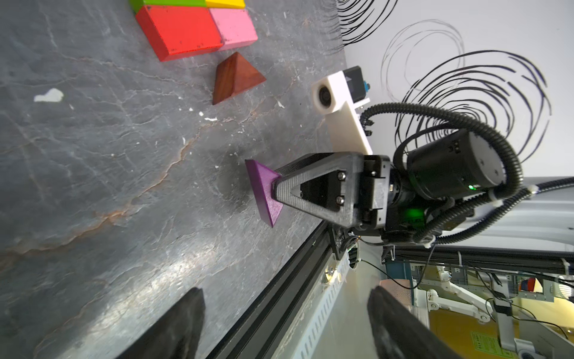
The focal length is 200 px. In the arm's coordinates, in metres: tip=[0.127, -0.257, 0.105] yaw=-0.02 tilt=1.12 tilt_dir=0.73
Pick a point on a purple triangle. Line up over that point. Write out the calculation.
Purple triangle: at (262, 176)
Spot straight below the gripper: (176, 270)
Offset right in the picture ≈ 0.036 m
Offset up in the picture ≈ 0.066 m
Picture right, in the arm's axes = (cos(yaw), sin(yaw)) = (cos(-0.02), sin(-0.02)) = (1.000, -0.020)
Picture up, in the arm's axes = (-sin(yaw), cos(yaw)) = (0.020, 1.000)
Move = offset right × picture right + offset up × picture up = 0.036 × (1.000, -0.020) + 0.066 × (0.020, 1.000) = (0.037, 0.065) m
Goal = tip + move = (0.127, -0.257) + (0.037, 0.065) = (0.164, -0.192) m
Distance to move = √(0.037² + 0.065²) = 0.075 m
Lined up to begin with (within 0.02 m)? 0.075 ≥ 0.02, so no
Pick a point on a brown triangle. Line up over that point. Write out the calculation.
Brown triangle: at (238, 76)
Spot straight below the gripper: (176, 270)
Offset right in the picture ≈ 0.023 m
Offset up in the picture ≈ 0.149 m
Picture right, in the arm's axes = (cos(yaw), sin(yaw)) = (cos(-0.02), sin(-0.02)) = (1.000, -0.020)
Picture up, in the arm's axes = (-sin(yaw), cos(yaw)) = (0.020, 1.000)
Move = offset right × picture right + offset up × picture up = 0.023 × (1.000, -0.020) + 0.149 × (0.020, 1.000) = (0.026, 0.149) m
Goal = tip + move = (0.127, -0.257) + (0.026, 0.149) = (0.153, -0.108) m
Distance to move = √(0.026² + 0.149²) = 0.151 m
Lined up to begin with (within 0.02 m)? 0.151 ≥ 0.02, so no
